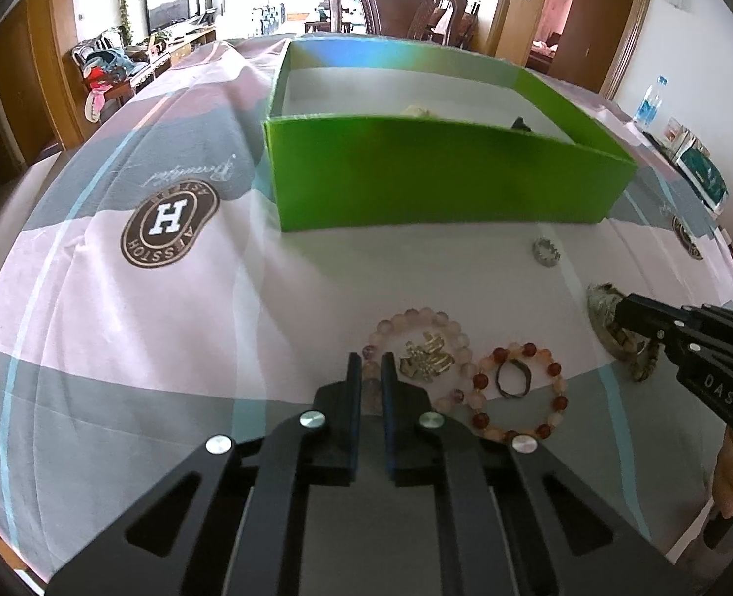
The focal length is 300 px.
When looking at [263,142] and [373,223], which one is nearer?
[373,223]

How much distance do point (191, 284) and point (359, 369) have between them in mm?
107

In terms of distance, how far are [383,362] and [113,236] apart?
207 millimetres

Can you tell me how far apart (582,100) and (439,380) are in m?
0.84

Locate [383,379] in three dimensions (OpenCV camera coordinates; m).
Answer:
(0.006, 0.030, 0.108)

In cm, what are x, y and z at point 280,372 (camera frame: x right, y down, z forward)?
(-3.9, 3.4, 13.1)

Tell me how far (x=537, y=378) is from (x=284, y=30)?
5134 mm

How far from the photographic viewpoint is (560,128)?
0.23 metres

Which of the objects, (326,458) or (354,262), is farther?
(354,262)

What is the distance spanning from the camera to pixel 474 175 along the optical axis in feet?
0.51

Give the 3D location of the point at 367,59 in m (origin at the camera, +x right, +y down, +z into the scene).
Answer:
(0.001, -0.243, 0.240)

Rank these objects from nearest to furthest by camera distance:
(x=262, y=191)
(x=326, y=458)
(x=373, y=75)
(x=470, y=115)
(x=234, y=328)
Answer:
(x=326, y=458), (x=234, y=328), (x=262, y=191), (x=373, y=75), (x=470, y=115)

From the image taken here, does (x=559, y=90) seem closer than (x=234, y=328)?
No

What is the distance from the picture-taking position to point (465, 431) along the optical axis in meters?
0.08

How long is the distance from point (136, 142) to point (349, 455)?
0.36 metres

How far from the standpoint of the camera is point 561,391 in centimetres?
13.6

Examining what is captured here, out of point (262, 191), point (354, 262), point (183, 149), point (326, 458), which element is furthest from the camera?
point (183, 149)

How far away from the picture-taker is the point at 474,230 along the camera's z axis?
0.19 metres

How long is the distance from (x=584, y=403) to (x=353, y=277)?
15.2 centimetres

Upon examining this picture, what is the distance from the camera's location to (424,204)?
0.17 metres

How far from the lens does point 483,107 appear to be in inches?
11.59

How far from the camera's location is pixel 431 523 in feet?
0.33

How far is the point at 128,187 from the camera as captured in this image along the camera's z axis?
0.616ft
